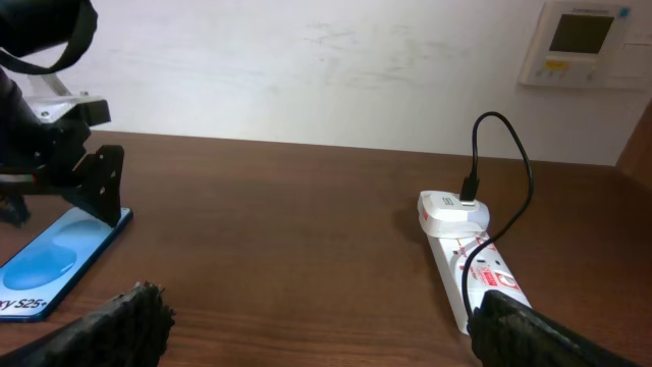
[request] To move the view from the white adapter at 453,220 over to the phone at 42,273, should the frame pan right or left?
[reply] Left.
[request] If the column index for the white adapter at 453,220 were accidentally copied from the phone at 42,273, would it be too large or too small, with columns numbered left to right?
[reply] Too small.
